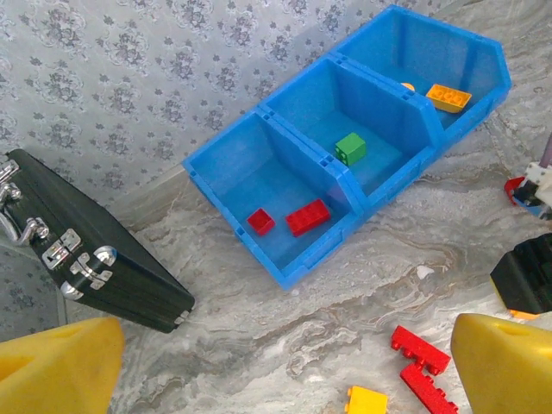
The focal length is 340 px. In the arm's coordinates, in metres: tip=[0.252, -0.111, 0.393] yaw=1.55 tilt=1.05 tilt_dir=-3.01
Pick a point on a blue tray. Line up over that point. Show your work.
Blue tray: at (315, 249)
Where the gripper would land: (364, 405)
Offset right in the image ≈ -0.041 m
Offset up in the image ≈ 0.182 m
Image right, in the arm's axes = (cos(yaw), sin(yaw)) = (cos(1.55), sin(1.55)) = (0.021, 1.000)
Image up, in the arm's axes = (-sin(yaw), cos(yaw)) = (-1.000, 0.021)
Move = offset right × image right + offset up × image up = -0.041 × (0.021, 1.000) + 0.182 × (-1.000, 0.021) = (-0.183, -0.037) m
New position = tip + move = (0.252, -0.111) + (-0.183, -0.037) = (0.069, -0.148) m
Length of the move = √((-0.183)² + (-0.037)²) = 0.187 m
Lined up before moving (within 0.02 m)? 0.187 ≥ 0.02, so no
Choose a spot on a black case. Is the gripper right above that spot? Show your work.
Black case: at (95, 241)
Where the gripper would land: (364, 405)
Offset right in the image ≈ -0.247 m
Offset up in the image ≈ 0.142 m
Image right, in the arm's axes = (cos(yaw), sin(yaw)) = (cos(1.55), sin(1.55)) = (0.021, 1.000)
Image up, in the arm's axes = (-sin(yaw), cos(yaw)) = (-1.000, 0.021)
Move = offset right × image right + offset up × image up = -0.247 × (0.021, 1.000) + 0.142 × (-1.000, 0.021) = (-0.147, -0.244) m
New position = tip + move = (0.252, -0.111) + (-0.147, -0.244) = (0.105, -0.355) m
Length of the move = √((-0.147)² + (-0.244)²) = 0.285 m
Lined up (within 0.02 m)? 0.285 ≥ 0.02, so no
